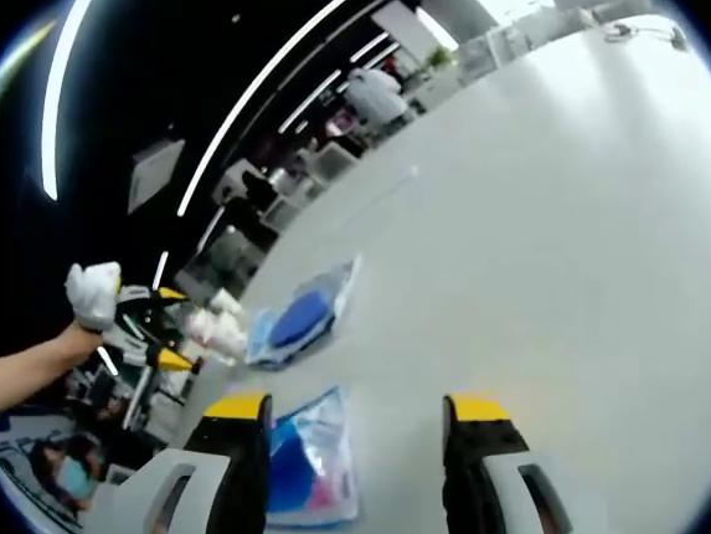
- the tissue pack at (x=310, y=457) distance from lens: 0.118 meters.
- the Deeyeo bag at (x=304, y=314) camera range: 0.317 meters.
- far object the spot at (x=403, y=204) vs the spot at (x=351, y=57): The spot at (x=351, y=57).
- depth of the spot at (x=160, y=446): 1.079 meters.
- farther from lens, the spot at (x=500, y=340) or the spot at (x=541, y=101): The spot at (x=541, y=101).
